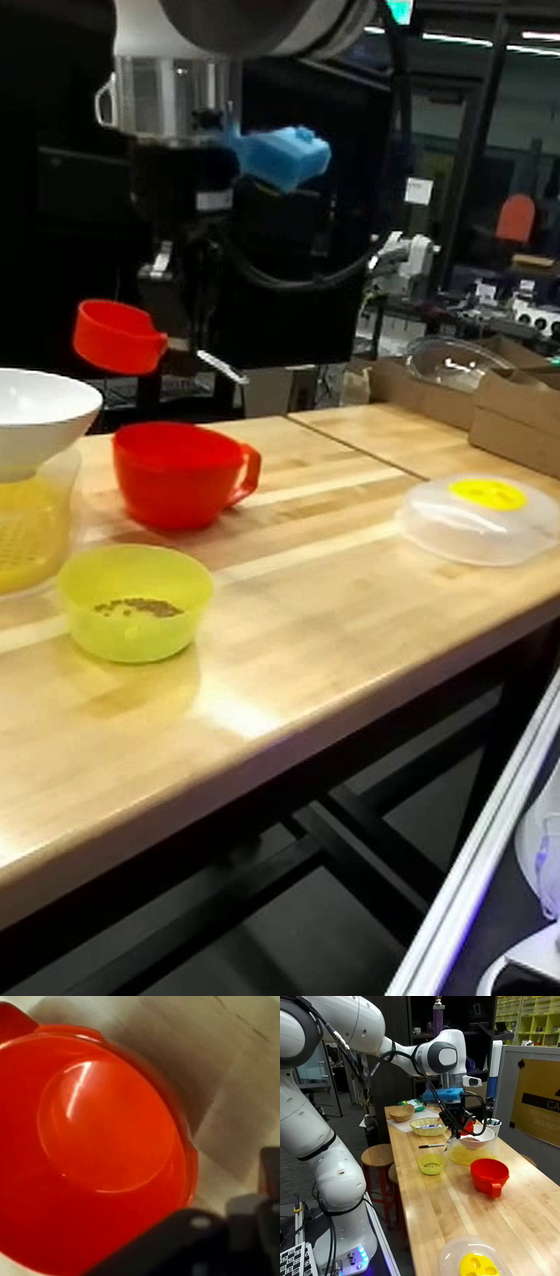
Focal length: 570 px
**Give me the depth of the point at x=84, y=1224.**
36.4cm

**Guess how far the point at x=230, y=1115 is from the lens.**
35.6cm

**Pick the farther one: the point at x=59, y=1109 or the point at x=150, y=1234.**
the point at x=59, y=1109

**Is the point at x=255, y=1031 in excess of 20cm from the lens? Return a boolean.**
true

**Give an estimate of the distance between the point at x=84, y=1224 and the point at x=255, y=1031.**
16.1cm

